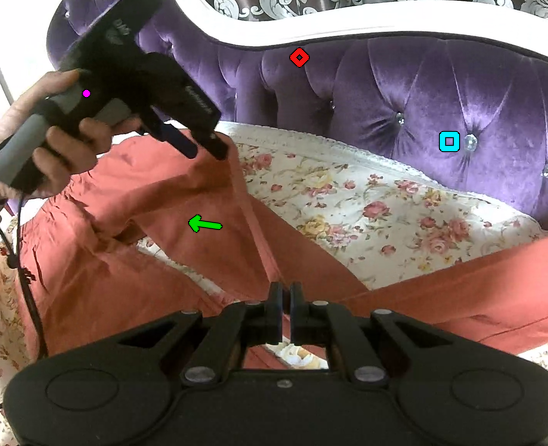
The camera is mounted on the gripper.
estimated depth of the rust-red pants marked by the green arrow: 31.2 centimeters.
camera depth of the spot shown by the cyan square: 26.5 centimeters.
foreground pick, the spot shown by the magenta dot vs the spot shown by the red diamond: The spot shown by the magenta dot.
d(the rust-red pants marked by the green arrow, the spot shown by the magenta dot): 18.8 centimeters.
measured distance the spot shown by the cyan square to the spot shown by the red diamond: 23.0 centimeters.
